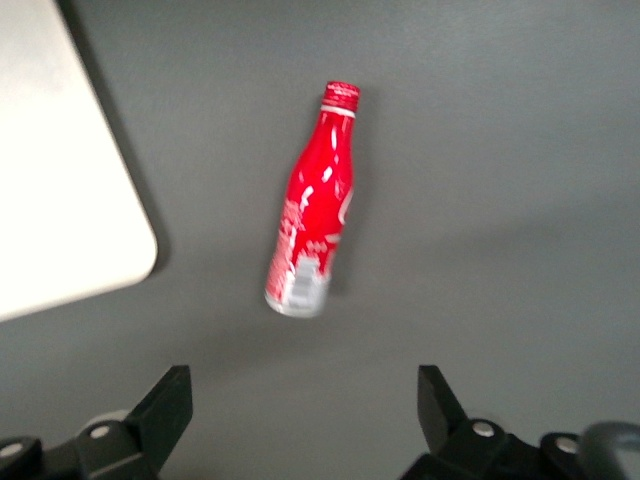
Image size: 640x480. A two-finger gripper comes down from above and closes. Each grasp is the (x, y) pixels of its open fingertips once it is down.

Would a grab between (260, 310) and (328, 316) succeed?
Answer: No

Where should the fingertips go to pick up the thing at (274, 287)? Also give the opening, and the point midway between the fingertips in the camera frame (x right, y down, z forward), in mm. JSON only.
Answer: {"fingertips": [[273, 191], [359, 210]], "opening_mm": 74, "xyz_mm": [-6, -33, 326]}

